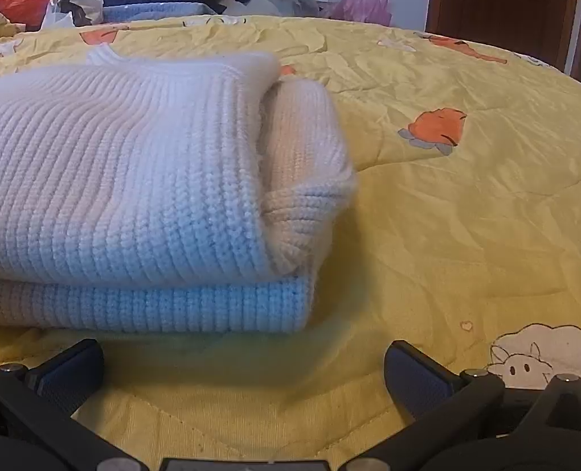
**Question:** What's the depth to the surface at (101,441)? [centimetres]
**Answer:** 5.9 centimetres

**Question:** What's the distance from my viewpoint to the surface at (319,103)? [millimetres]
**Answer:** 224 millimetres

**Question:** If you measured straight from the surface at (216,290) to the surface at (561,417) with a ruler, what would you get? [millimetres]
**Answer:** 105 millimetres

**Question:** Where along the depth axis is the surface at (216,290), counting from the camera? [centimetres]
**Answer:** 13.1 centimetres

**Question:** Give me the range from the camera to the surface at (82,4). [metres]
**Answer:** 0.759 metres

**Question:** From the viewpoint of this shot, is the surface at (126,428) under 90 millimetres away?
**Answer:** nope

